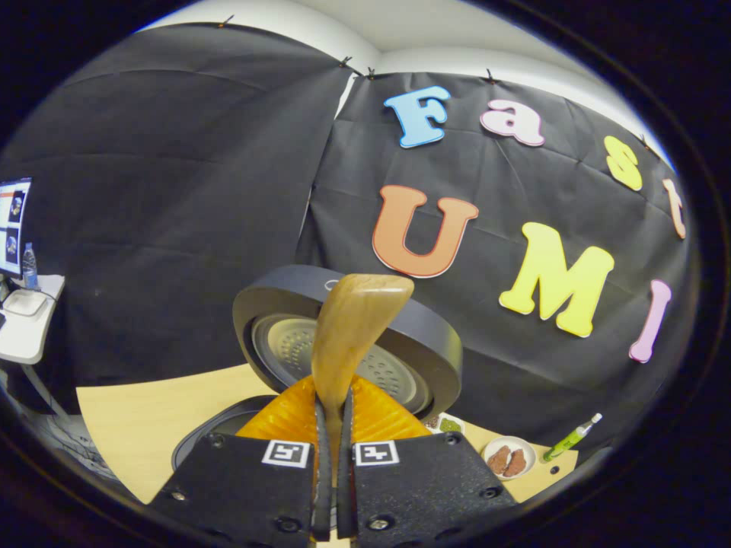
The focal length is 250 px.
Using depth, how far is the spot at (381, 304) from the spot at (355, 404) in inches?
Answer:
2.4
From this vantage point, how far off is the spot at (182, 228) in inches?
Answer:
26.5
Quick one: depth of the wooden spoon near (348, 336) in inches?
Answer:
3.8
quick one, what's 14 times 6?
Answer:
14 times 6 is 84.
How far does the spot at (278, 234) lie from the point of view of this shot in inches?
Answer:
34.6
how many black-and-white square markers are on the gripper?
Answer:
There are two square markers on the gripper.
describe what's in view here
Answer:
A gripper holds a wooden utensil in front of a round dark appliance part, with a table below and colourful letters on a black backdrop behind.
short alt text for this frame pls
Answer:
Fisheye view of gripper holding wooden utensil
